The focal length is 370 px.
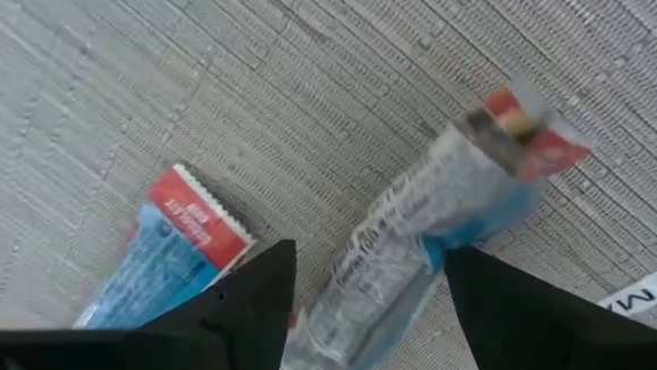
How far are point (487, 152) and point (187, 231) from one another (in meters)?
0.094

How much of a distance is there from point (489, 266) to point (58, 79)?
141 mm

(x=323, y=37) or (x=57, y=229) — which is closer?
(x=323, y=37)

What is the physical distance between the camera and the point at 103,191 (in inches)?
5.41

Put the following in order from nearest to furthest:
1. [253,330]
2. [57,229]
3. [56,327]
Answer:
[253,330]
[57,229]
[56,327]

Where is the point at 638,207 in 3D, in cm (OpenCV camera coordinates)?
(8.3, 0.6, 9.6)

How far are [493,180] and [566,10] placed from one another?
0.042m

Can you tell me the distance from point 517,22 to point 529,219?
5.3 cm

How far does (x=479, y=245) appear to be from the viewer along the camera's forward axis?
10.8 cm

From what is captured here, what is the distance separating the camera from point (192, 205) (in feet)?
0.396

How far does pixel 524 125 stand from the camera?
8.7 centimetres

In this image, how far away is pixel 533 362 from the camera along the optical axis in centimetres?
6.6

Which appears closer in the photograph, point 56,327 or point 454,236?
point 454,236

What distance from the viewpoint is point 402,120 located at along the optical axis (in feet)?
0.335

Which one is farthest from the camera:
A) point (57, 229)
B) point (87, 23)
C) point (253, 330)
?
point (57, 229)

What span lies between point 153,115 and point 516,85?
10.7cm

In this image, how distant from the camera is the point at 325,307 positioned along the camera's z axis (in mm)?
122

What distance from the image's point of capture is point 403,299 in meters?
0.113

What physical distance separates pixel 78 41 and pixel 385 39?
0.308ft

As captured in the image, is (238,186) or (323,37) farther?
(238,186)

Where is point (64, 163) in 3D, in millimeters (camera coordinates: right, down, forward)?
(-96, -8, 136)

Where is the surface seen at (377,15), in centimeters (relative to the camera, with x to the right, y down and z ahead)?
(1.2, -4.3, 9.5)

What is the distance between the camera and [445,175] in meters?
0.093
